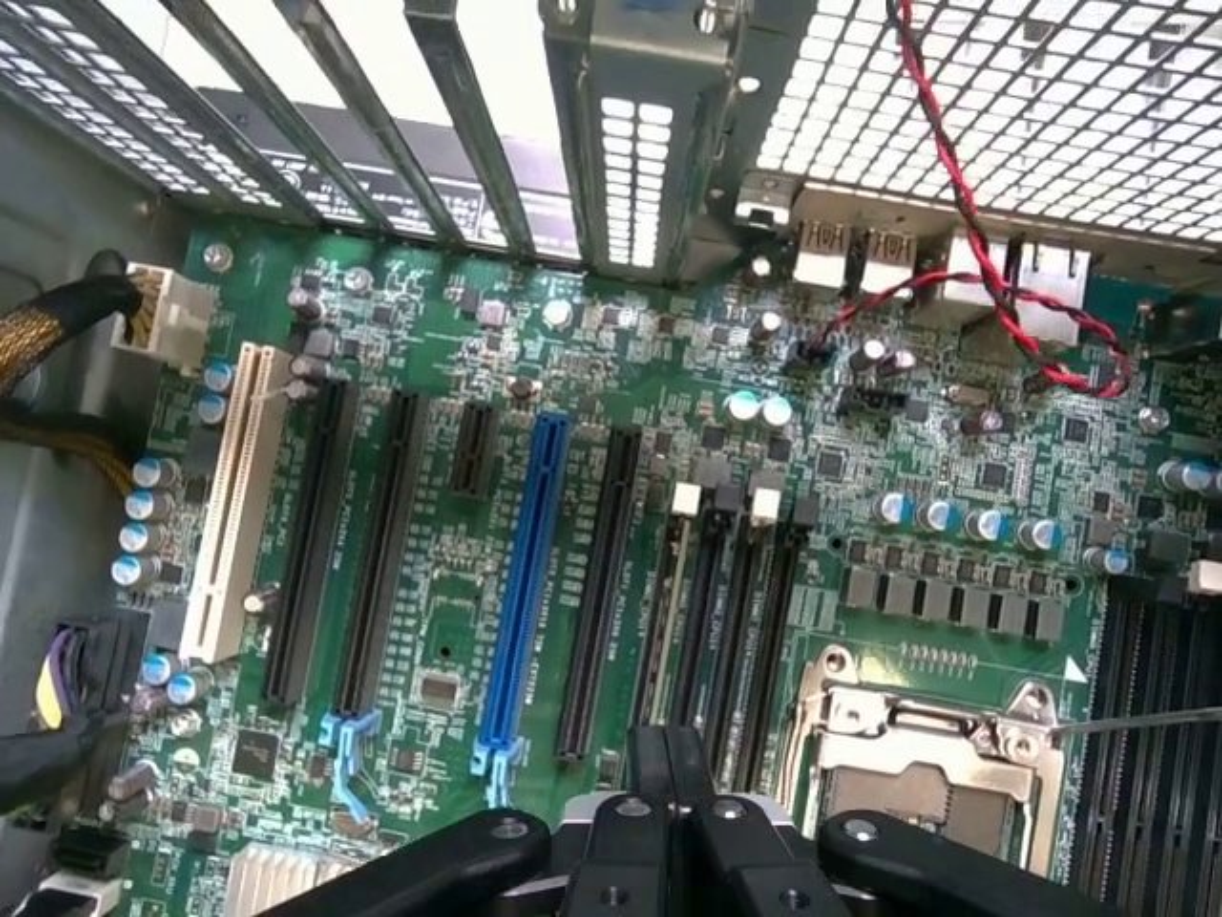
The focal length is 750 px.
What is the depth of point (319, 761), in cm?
20.9
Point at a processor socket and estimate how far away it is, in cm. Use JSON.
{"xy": [969, 774], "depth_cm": 20.2}
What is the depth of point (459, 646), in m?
0.211
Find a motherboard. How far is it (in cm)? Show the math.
Position in the image: (482, 514)
Opposite edges: (121, 560), (1095, 665)
Span in the image = √((1095 − 121)² + (665 − 560)²) = 980 px
Physical span ≈ 27.1 cm
Distance from the camera = focal length × physical span / span in the image = 750 × 27.1 / 980 = 20.7 cm
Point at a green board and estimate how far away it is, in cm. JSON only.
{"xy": [652, 358], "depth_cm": 21.5}
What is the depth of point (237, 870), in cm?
19.9
